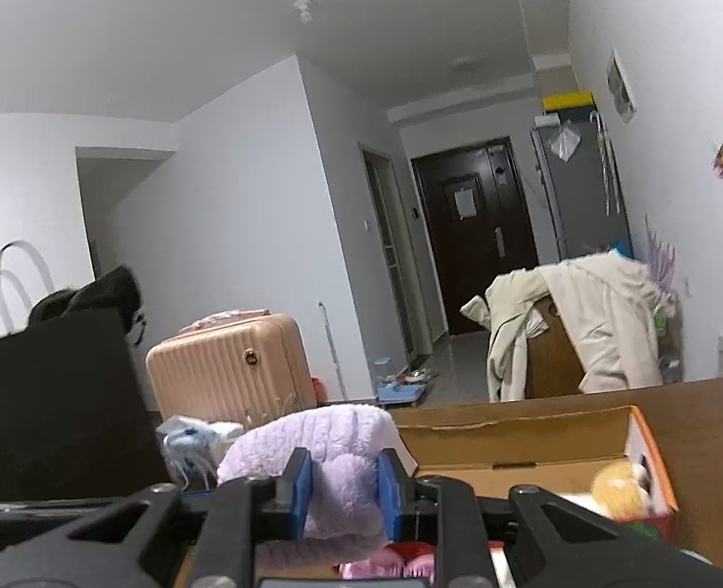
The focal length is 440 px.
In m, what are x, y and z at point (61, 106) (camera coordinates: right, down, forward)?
(-2.107, -1.447, 2.396)

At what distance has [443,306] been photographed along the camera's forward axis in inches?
198.48

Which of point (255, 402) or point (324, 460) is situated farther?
point (255, 402)

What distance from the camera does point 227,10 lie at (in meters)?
2.148

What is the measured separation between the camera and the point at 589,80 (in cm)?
260.1

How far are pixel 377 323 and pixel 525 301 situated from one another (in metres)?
2.231

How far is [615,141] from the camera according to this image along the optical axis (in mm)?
2423

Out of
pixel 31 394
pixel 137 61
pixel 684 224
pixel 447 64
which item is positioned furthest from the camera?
pixel 447 64

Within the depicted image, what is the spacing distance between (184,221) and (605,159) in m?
3.339

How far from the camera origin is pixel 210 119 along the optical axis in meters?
3.305

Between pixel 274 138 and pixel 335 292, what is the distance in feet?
4.111

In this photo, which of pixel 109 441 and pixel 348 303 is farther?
pixel 348 303

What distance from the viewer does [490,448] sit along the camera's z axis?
1.722 feet

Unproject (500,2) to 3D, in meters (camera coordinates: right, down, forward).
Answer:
(0.997, -2.146, 2.531)

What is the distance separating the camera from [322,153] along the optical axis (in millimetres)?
3036

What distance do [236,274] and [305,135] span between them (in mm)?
1210

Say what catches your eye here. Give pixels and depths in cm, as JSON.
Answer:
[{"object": "yellow plush toy", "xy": [618, 490], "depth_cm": 31.6}]

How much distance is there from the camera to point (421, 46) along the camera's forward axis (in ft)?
10.478
